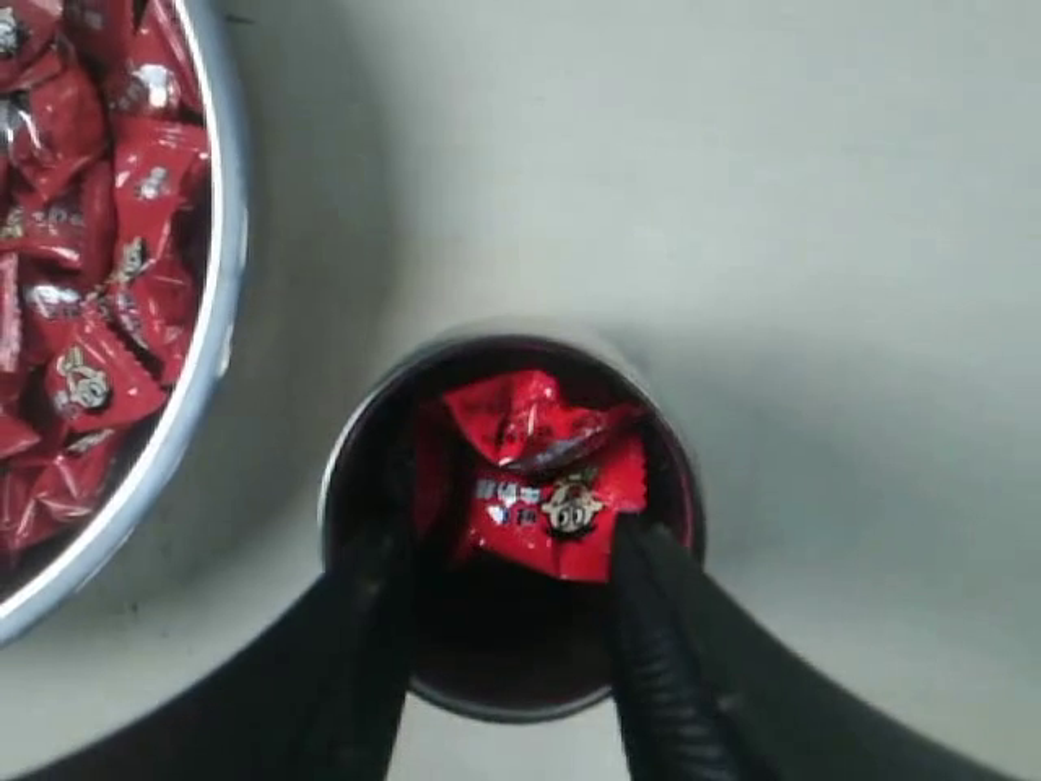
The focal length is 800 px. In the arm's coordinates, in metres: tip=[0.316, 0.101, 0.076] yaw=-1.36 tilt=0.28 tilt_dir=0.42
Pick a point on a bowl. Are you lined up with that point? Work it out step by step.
Bowl: pixel (56, 568)
Going straight down, the gripper lands at: (522, 509)
Offset right in the image ≈ -0.103 m
Offset up in the image ≈ -0.021 m
Image right, in the arm's axes = (cos(yaw), sin(yaw)) = (cos(-1.36), sin(-1.36)) = (0.209, -0.978)
Image up, in the arm's axes = (-sin(yaw), cos(yaw)) = (0.978, 0.209)
Move = offset right × image right + offset up × image up = -0.103 × (0.209, -0.978) + (-0.021) × (0.978, 0.209) = (-0.042, 0.096) m
New position = tip + move = (0.316, 0.101) + (-0.042, 0.096) = (0.274, 0.197) m
Distance to move = √((-0.042)² + 0.096²) = 0.105 m
Lined up (within 0.02 m)? 0.105 ≥ 0.02, so no
